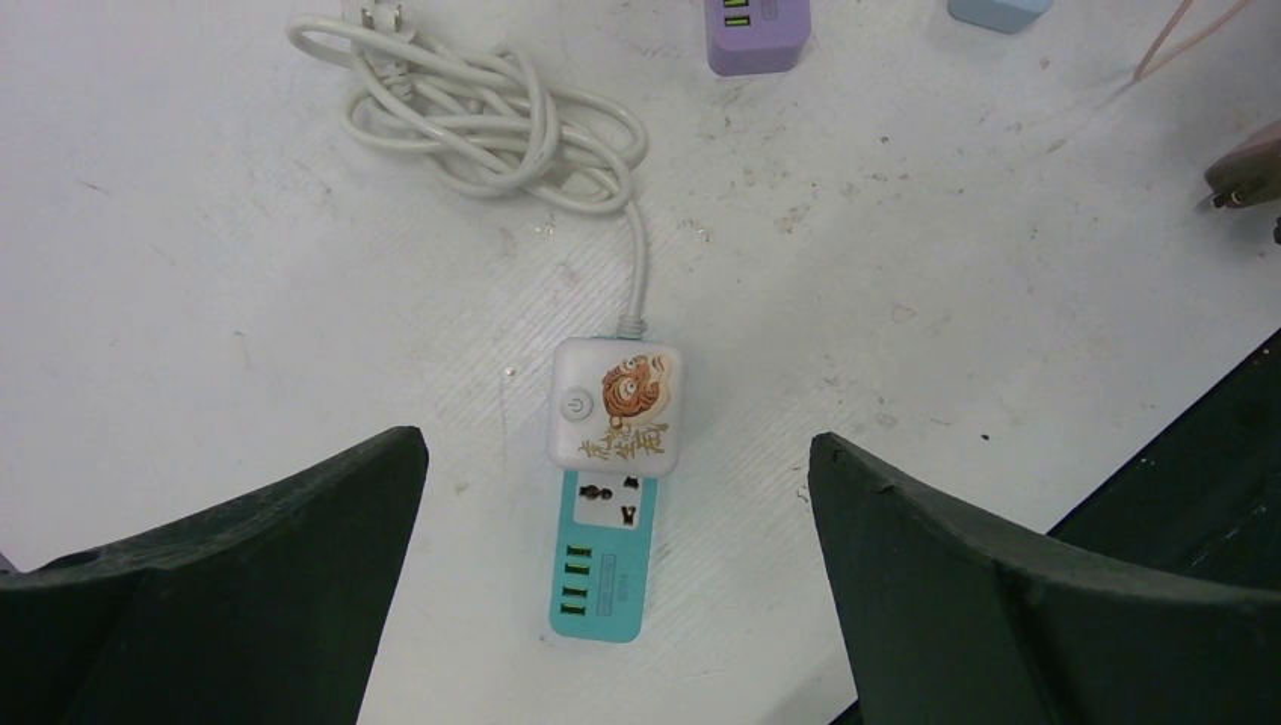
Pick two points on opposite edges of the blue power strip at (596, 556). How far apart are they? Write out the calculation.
True size ≈ 4.7 cm
Edges: (558, 553), (648, 562)
Size in the image = √((648 - 558)² + (562 - 553)²) = 90 px
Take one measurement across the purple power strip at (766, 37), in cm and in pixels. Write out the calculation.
True size ≈ 4.9 cm
Edges: (707, 37), (807, 37)
Size in the image = 807 - 707 = 100 px
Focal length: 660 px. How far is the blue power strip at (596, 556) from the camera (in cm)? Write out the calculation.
Depth = focal length × true size / size in the image = 660 × 4.7 / 90 = 34.5 cm
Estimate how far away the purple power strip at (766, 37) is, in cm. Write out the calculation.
Depth = focal length × true size / size in the image = 660 × 4.9 / 100 = 32.3 cm
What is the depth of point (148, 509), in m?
0.377
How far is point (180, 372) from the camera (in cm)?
37.2
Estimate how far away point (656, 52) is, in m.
0.355
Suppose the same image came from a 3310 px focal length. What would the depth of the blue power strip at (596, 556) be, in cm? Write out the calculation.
Depth = focal length × true size / size in the image = 3310 × 4.7 / 90 = 172.9 cm
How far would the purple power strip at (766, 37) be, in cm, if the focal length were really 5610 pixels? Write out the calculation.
Depth = focal length × true size / size in the image = 5610 × 4.9 / 100 = 274.9 cm
